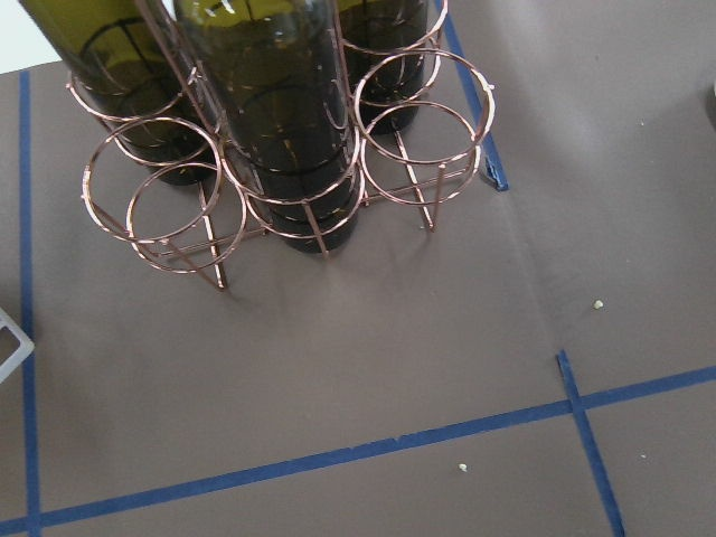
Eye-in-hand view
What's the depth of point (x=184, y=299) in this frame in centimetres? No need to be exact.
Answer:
about 41 cm
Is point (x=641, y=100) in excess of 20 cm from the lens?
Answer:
yes
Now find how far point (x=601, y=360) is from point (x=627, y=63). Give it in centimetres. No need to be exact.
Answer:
about 27 cm
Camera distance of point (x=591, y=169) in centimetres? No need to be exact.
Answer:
about 43 cm
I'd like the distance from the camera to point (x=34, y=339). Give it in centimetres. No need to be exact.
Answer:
about 41 cm
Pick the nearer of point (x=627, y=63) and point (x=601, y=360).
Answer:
point (x=601, y=360)
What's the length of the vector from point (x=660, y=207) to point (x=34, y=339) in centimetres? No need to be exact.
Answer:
about 51 cm
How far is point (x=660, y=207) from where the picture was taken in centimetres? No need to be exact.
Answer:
about 42 cm
